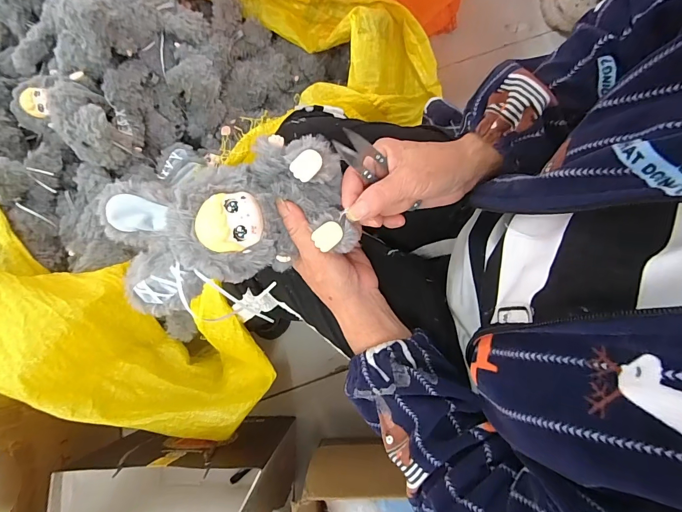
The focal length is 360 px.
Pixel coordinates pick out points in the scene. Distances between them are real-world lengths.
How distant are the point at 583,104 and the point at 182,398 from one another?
61.0cm

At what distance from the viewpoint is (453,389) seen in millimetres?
297

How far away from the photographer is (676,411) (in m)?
0.153

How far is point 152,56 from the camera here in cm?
67.4

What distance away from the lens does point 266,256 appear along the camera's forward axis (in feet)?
1.052

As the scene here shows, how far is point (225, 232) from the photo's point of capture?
0.979 ft

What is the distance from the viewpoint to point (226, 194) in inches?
12.03

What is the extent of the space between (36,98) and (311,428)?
80.8 cm

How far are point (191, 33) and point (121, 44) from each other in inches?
4.86

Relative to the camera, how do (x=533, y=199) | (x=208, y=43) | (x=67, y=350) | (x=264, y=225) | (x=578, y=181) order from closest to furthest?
(x=578, y=181) < (x=533, y=199) < (x=264, y=225) < (x=67, y=350) < (x=208, y=43)

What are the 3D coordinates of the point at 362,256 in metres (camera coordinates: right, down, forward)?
(0.021, 0.001, 0.351)

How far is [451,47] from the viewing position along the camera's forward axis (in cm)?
91.2

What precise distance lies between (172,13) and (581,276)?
0.777m

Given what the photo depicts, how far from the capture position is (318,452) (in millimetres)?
587

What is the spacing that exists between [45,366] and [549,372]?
0.605 meters

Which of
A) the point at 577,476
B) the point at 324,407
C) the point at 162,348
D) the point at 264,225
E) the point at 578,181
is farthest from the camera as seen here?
the point at 324,407

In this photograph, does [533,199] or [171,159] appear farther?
[171,159]

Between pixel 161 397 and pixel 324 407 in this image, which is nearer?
pixel 161 397

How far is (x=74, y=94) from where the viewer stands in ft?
1.868

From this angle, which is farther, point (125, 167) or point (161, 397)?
point (125, 167)

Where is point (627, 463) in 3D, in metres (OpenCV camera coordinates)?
(0.126, 0.091, 0.160)

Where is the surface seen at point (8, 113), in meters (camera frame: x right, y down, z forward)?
(-0.601, -0.258, 0.659)

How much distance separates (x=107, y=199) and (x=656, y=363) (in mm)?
407
